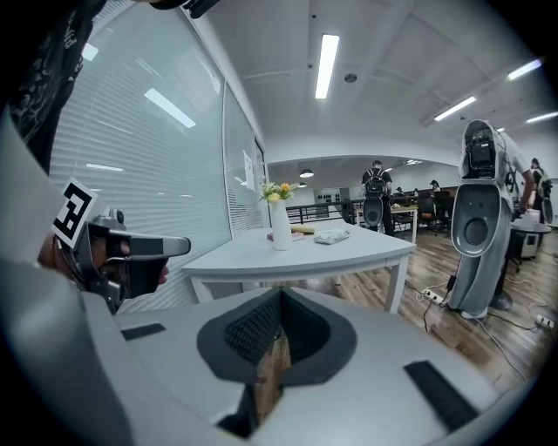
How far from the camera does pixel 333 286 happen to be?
1444 mm

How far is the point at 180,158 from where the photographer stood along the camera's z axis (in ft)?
1.792

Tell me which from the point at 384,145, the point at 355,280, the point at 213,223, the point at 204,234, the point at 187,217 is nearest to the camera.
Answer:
the point at 187,217

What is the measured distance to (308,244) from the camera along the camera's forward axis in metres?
0.669

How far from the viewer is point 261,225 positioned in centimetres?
215.5

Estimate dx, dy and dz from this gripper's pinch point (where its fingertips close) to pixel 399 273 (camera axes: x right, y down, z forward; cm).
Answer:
(51.4, 16.6, 32.4)

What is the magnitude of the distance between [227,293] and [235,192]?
88.8 cm

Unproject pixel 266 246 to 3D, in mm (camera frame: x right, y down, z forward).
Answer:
(-85, 130, 731)

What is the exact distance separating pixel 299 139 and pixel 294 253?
329.6 centimetres

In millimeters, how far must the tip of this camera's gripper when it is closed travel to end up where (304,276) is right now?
375

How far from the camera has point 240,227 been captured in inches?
48.60

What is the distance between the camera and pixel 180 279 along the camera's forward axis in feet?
1.621

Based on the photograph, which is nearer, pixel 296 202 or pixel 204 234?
pixel 204 234

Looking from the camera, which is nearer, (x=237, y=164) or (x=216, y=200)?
(x=216, y=200)

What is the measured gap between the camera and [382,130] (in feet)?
8.676

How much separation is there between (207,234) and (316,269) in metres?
0.661

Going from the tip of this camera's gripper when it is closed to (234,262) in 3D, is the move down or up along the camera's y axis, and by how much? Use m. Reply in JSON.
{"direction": "down", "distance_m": 0.110}

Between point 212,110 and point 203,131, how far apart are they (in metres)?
0.284

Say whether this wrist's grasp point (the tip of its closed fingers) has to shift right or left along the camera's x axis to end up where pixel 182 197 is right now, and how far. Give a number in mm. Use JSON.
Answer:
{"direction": "left", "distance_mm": 489}

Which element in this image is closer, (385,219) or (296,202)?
(385,219)

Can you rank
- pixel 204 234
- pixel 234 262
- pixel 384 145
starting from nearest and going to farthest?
pixel 234 262, pixel 204 234, pixel 384 145

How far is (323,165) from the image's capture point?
4.211 m

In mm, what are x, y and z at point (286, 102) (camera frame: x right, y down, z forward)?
(121, -2934, 2531)

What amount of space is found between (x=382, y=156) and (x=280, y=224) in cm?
396.5

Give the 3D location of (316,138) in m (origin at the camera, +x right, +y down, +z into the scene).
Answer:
(0.888, -2.110, 2.910)

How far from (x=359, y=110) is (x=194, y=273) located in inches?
183.09

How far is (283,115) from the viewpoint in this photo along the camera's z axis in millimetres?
2845
